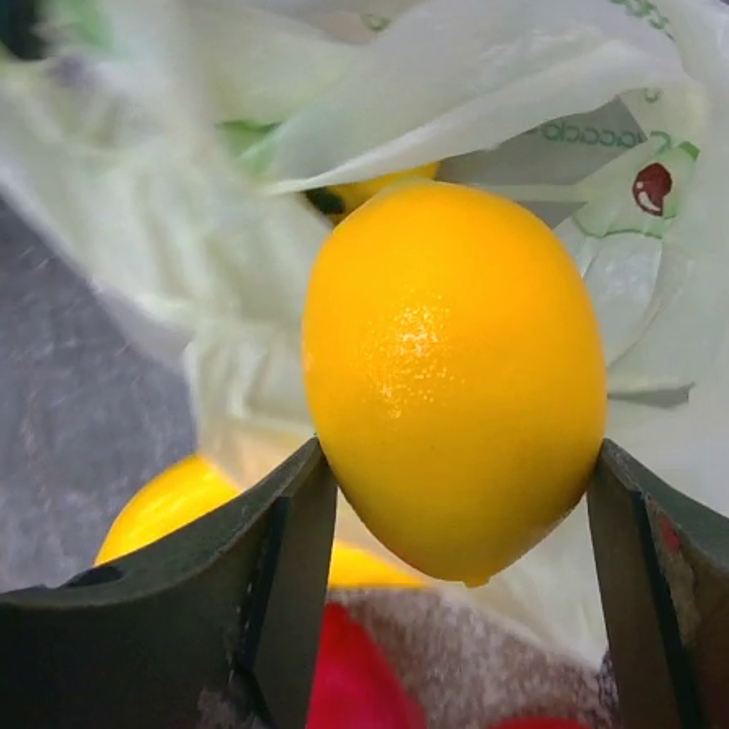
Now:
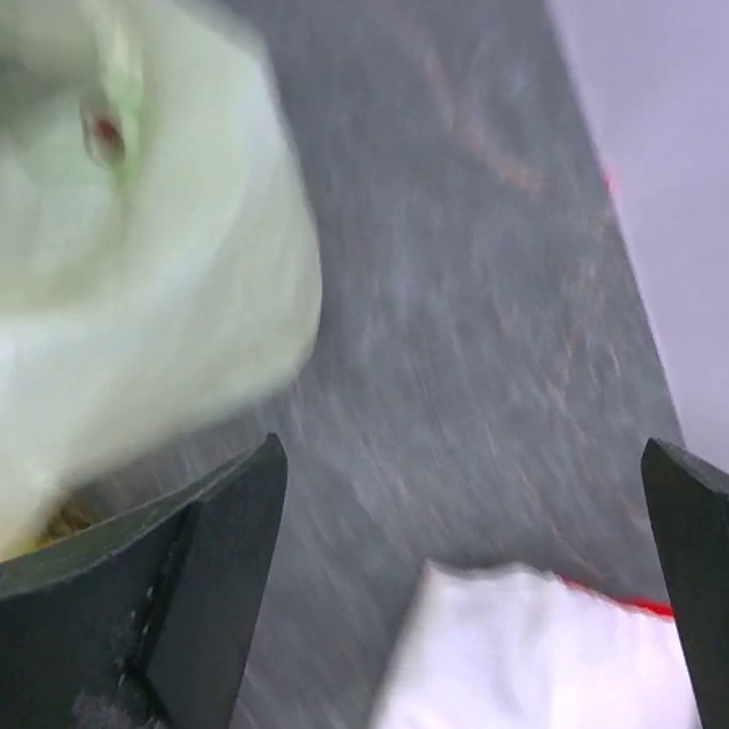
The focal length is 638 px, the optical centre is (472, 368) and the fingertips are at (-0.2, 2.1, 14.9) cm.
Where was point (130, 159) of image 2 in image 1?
[673, 196]
